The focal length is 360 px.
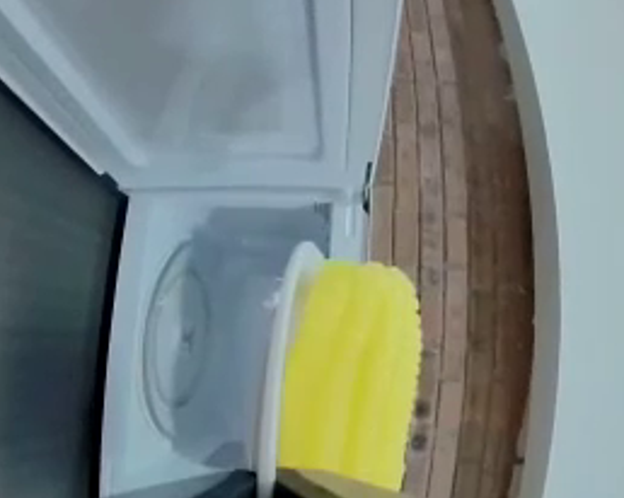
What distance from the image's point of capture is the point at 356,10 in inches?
6.51

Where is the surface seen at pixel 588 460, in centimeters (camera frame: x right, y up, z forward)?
(55.9, -39.0, 56.4)

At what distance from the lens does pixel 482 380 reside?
0.739 meters

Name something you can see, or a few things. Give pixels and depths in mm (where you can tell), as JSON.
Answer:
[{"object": "plate", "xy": [274, 390]}, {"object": "corn", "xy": [356, 373], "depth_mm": 123}]

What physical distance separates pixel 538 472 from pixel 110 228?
83.8 cm

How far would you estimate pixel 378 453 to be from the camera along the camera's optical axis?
0.119 metres

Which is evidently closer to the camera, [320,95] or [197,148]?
[320,95]

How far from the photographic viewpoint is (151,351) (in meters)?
0.335

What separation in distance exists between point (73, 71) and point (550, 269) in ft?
2.686

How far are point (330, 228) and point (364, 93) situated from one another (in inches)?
5.45

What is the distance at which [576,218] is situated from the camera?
686 mm

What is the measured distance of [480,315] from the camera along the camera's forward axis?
0.775 m

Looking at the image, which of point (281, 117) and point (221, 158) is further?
point (221, 158)

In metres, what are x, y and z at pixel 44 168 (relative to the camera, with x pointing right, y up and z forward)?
(-0.208, 0.071, 0.244)

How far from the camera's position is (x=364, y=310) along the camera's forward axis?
0.431ft

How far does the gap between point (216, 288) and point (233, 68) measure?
40.0cm

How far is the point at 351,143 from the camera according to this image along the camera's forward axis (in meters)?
0.261

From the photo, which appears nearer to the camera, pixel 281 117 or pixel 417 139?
pixel 281 117
